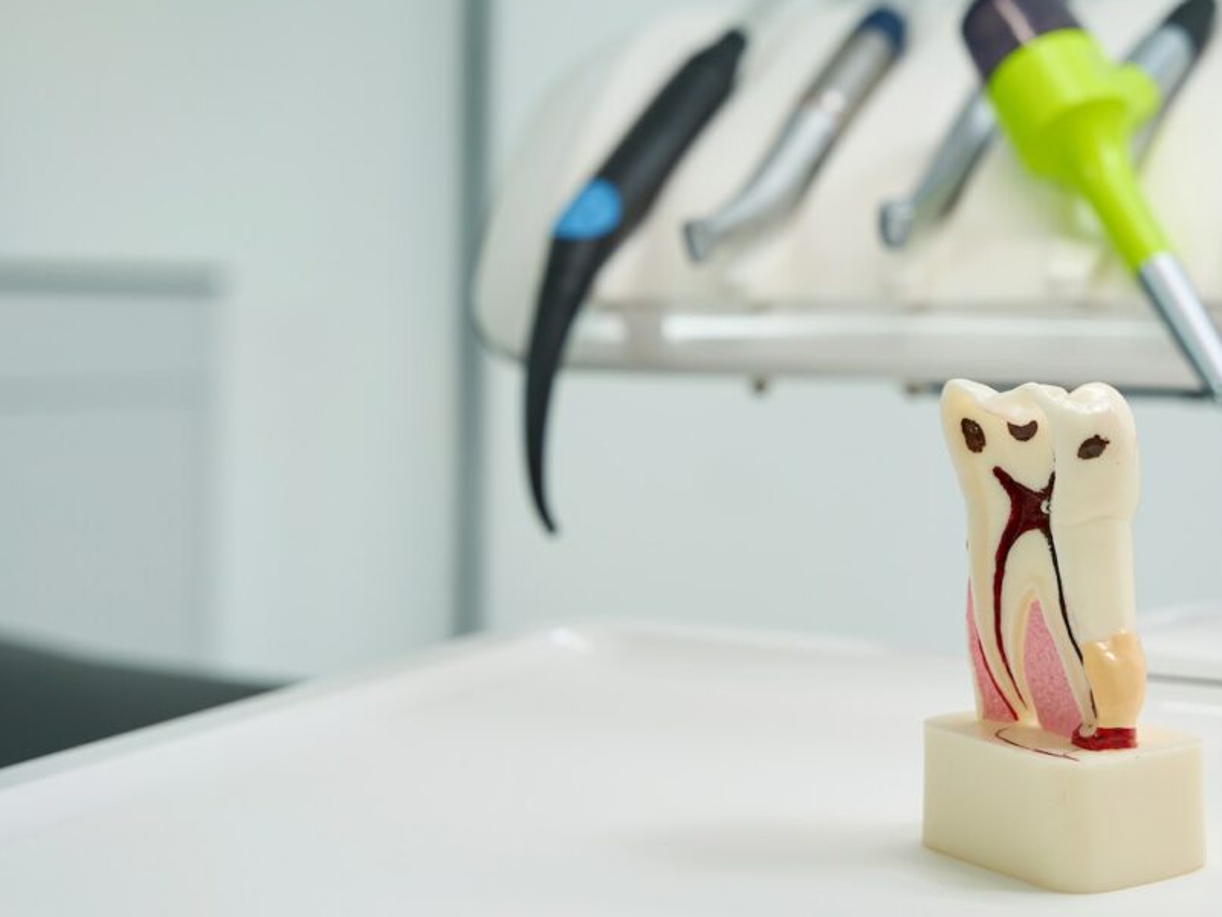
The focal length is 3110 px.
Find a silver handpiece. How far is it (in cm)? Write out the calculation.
Position in the image: (981, 126)
Opposite edges: (882, 214), (1213, 25)
Apparent size = √((1213 − 882)² + (214 − 25)²) = 381 px
Actual size ≈ 12.2 cm
Distance = focal length × actual size / apparent size = 3110 × 12.2 / 381 = 99.6 cm
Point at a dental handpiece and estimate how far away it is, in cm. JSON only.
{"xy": [1095, 161], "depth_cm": 93.3}
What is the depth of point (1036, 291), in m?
0.954
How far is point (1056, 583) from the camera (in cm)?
70.7
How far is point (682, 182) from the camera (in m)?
1.041
